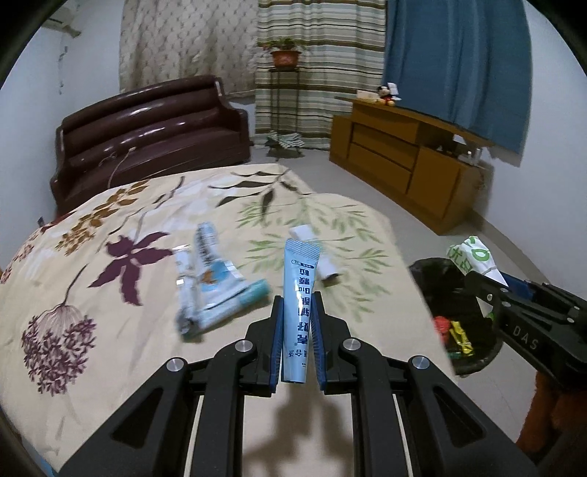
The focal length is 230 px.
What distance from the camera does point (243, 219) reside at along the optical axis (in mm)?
294

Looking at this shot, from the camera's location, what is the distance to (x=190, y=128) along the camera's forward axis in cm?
186.0

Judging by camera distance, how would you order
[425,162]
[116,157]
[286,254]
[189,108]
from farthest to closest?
[189,108] > [116,157] > [425,162] > [286,254]

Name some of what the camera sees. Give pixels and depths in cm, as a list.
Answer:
- floral tablecloth [110, 294]: 18.5 cm
- dark brown sofa [147, 128]: 162.5 cm
- bin [437, 283]: 40.2 cm
- plant stand [284, 70]: 168.2 cm
- white tube [326, 266]: 21.8 cm
- light blue tube [299, 290]: 11.8 cm

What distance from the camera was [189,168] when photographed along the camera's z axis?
1.691 m

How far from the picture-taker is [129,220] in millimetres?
287

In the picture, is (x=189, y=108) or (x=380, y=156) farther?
(x=189, y=108)

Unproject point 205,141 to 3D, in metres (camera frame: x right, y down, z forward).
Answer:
(-0.786, -0.902, 1.670)

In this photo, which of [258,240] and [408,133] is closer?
[258,240]

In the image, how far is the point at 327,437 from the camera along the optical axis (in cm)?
11.2

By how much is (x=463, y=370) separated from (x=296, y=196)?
0.384 m

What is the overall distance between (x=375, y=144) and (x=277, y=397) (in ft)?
5.854

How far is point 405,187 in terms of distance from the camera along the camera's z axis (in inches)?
56.04

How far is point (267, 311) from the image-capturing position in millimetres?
193

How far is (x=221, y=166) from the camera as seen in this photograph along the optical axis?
1914mm

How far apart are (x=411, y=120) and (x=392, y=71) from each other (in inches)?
37.22

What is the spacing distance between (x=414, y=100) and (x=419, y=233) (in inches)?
48.67

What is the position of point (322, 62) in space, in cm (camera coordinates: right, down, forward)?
(26.6, -192.8, 176.1)
